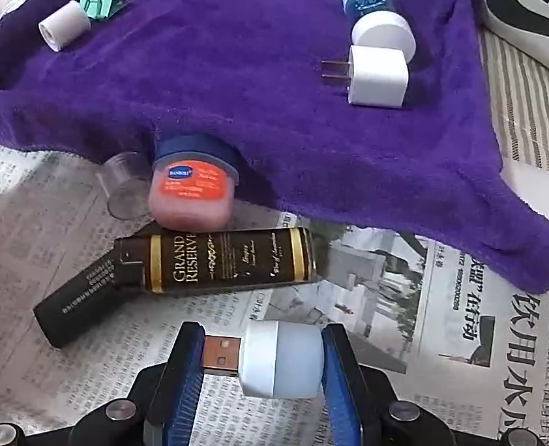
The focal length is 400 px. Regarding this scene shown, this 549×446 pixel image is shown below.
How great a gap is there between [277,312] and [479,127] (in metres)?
0.118

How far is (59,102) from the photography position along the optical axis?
0.564ft

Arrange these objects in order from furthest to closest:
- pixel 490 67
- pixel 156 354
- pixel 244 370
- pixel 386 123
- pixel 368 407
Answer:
pixel 490 67 > pixel 386 123 > pixel 156 354 > pixel 244 370 > pixel 368 407

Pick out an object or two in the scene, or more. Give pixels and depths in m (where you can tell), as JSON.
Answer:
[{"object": "brown bottle", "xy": [228, 259], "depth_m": 0.153}, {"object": "white USB lamp", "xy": [278, 360], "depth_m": 0.104}, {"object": "clear cap", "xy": [124, 185]}, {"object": "pink jar", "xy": [193, 186], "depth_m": 0.151}, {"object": "black stick", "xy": [78, 301], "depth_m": 0.148}]

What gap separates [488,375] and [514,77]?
0.677 ft

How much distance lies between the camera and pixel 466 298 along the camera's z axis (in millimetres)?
156

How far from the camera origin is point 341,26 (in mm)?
246

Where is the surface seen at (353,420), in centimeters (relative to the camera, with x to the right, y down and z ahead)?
(1.6, 3.9, 7.2)

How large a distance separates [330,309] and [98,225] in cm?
11.4

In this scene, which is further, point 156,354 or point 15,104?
point 15,104

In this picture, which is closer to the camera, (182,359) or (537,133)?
(182,359)

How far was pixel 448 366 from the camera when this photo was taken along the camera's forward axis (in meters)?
0.141

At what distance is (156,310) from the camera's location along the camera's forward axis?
0.517 ft

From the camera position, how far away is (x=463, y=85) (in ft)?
0.592

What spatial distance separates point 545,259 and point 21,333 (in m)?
0.231

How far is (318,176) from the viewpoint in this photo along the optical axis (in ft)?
0.515

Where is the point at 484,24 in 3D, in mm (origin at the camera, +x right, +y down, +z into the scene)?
(165, -155, 255)

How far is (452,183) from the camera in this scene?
0.141 m
